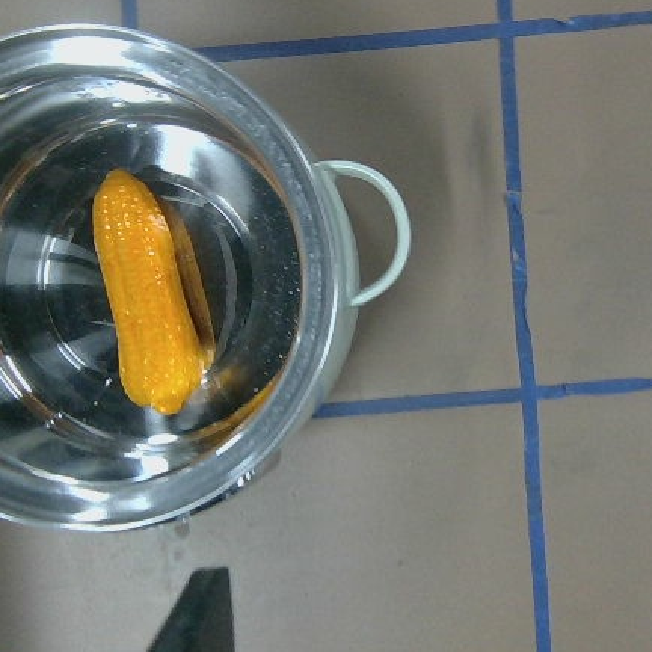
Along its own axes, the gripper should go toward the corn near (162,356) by 13.5 cm left and 2.2 cm up.
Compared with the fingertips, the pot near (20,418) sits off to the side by 21.2 cm left.
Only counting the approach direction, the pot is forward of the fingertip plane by 21.8 cm.
